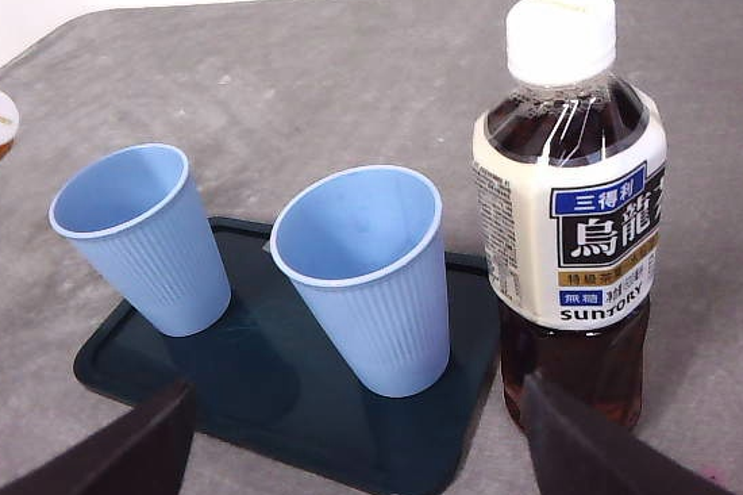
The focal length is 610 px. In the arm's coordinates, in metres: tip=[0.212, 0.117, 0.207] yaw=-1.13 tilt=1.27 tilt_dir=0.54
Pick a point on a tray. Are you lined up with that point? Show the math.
Tray: at (280, 394)
Going straight down, the gripper lands: below the picture
Gap right in the picture ≈ -0.096 m
Gap up in the picture ≈ 0.143 m
Picture right, in the arm's axes = (cos(yaw), sin(yaw)) = (cos(-1.13), sin(-1.13)) = (0.427, -0.904)
Picture up, in the arm's axes = (-sin(yaw), cos(yaw)) = (0.904, 0.427)
Move = gap right × picture right + gap up × picture up = -0.096 × (0.427, -0.904) + 0.143 × (0.904, 0.427) = (0.088, 0.148) m
Goal = tip + move = (0.212, 0.117) + (0.088, 0.148) = (0.300, 0.265) m
Distance to move = √(0.088² + 0.148²) = 0.172 m
Lined up (within 0.02 m)? 0.172 ≥ 0.02, so no
